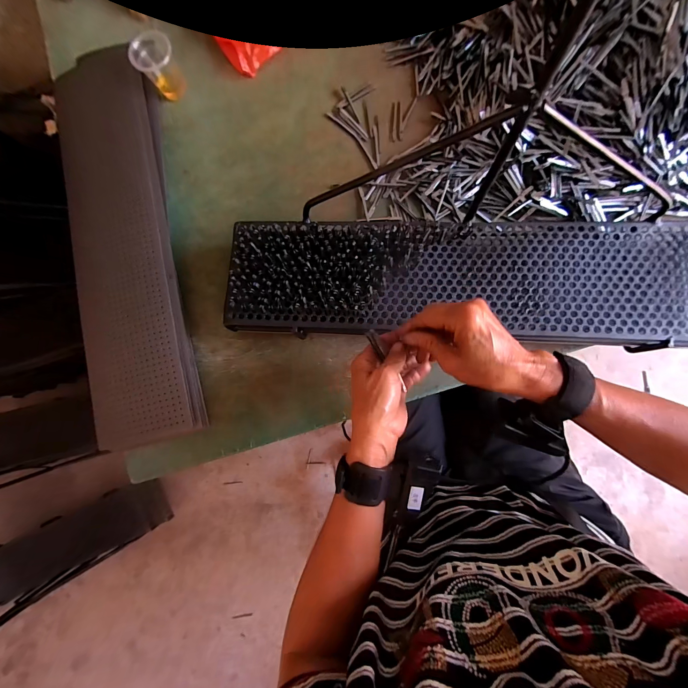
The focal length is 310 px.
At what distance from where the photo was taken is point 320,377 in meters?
0.446

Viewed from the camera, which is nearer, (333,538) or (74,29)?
(333,538)

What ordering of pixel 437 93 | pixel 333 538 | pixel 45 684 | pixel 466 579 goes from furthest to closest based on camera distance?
pixel 45 684, pixel 437 93, pixel 333 538, pixel 466 579

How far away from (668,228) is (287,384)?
1.655 feet

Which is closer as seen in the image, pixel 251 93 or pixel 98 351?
pixel 98 351

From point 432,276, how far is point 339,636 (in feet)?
1.217

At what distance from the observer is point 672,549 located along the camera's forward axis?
83.6 cm

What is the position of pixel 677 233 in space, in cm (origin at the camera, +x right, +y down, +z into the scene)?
(38.6, -12.8, 36.0)

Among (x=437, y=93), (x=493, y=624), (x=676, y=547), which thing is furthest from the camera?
(x=676, y=547)

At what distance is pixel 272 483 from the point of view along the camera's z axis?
96.5 cm

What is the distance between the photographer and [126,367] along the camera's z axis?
1.427ft

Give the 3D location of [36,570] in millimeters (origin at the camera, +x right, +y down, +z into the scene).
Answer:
(-851, 626, 860)

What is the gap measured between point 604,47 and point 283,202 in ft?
1.468

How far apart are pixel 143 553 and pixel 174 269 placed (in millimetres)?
964

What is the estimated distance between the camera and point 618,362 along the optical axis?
2.993ft

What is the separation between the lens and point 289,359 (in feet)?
1.495

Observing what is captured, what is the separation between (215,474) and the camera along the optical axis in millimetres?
1010

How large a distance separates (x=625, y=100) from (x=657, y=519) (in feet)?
3.432

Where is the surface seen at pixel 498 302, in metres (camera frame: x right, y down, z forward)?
(0.187, -0.050, 0.375)

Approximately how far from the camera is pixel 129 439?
1.427 ft

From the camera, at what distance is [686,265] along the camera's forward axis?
35.1 centimetres

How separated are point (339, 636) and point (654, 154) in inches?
24.89

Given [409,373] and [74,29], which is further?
[74,29]
